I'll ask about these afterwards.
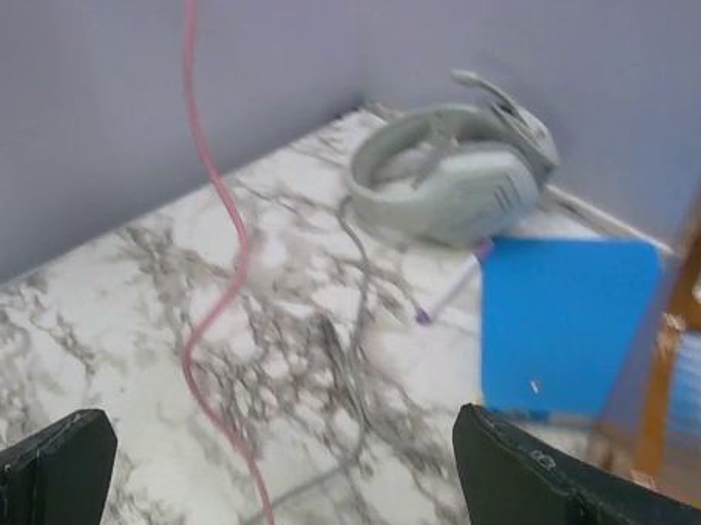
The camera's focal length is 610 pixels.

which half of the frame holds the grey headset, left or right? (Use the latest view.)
right
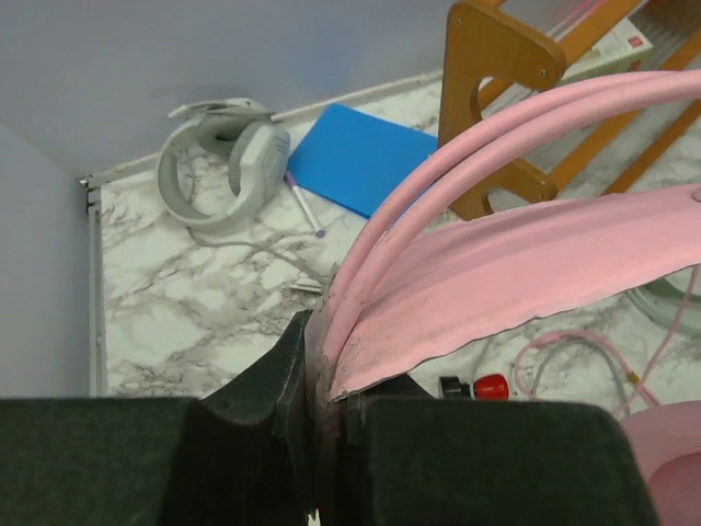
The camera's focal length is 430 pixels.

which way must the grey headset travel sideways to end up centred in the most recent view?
right
